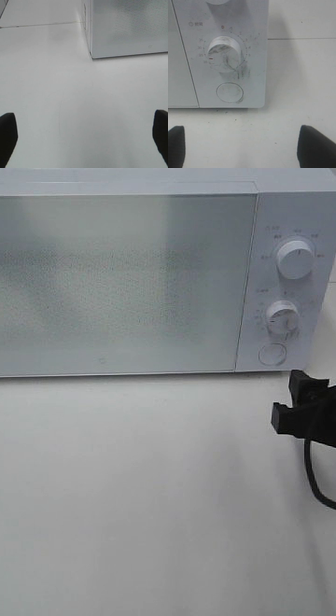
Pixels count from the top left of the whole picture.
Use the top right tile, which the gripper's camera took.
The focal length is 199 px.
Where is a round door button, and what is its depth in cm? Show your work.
Pixel: (230, 92)
Edges: (216, 92), (243, 92)
Size in the image = 243 - 216 = 27 px
Physical size ≈ 3.6 cm
Distance from the camera = focal length × physical size / size in the image = 199 × 3.6 / 27 = 26.5 cm
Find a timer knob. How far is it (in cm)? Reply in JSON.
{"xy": [225, 54], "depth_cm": 20.9}
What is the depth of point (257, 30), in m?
0.208
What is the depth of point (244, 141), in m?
0.259
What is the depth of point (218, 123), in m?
0.284
